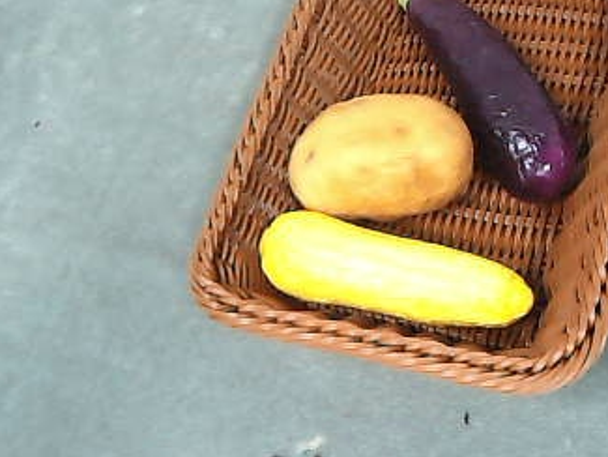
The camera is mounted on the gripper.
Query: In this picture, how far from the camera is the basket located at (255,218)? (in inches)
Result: 16.9 inches
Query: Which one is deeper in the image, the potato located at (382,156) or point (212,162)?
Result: Point (212,162)
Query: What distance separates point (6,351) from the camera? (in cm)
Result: 48.4 centimeters
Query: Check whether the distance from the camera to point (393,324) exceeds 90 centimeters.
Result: No
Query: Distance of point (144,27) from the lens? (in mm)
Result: 575 millimeters
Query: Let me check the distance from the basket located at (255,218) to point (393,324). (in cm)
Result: 8.8 centimeters
